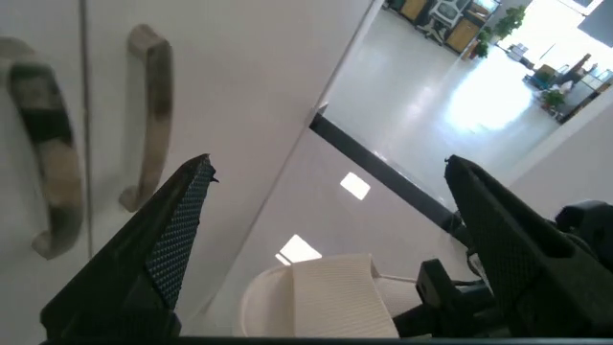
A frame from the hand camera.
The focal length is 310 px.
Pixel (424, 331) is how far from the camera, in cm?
About 23.5 cm.
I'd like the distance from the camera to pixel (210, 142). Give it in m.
It's about 0.235 m away.
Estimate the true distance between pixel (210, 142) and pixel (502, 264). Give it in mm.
Around 201 mm, point to point.
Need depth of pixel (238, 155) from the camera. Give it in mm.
I'd say 303 mm.
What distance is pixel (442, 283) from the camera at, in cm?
Roughly 25.5 cm.
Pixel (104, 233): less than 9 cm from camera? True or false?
False
